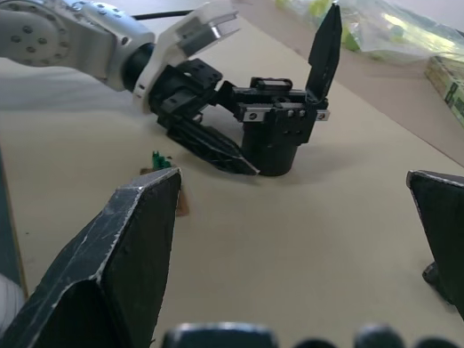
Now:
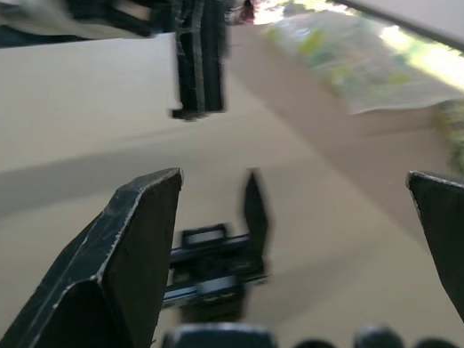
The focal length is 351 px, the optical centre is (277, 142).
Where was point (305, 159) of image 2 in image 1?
hidden
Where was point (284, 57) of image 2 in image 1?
[293, 15]
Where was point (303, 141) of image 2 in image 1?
hidden
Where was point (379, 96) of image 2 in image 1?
[381, 46]
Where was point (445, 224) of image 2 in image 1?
on the gripper
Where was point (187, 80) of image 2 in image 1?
moved
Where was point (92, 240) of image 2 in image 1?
on the gripper
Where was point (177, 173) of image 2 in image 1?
on the gripper
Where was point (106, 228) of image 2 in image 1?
on the gripper
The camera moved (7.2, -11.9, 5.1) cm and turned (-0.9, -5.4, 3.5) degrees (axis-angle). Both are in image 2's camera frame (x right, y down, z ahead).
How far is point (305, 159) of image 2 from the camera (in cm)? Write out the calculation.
In image 1: hidden, so can't triangulate
Depth ≈ 42.6 cm
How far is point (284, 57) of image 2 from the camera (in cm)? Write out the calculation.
In image 1: (293, 15)
Lens distortion: small
With the camera's turn undone = (293, 15) rotated by (0.9, 5.4, -3.5) degrees = (318, 6)
Shift in y = 6 - 57 = -51 px
Pixels from centre = 6 - 142 = -136 px
Depth = (focal length * move down - pixels from centre * move ahead) / shift = (351 * (-11.9) - (-136) * 5.1) / (-51) = (-4176.9 - (-693.6)) / (-51) = -3483.3 / (-51) = 68.3 cm
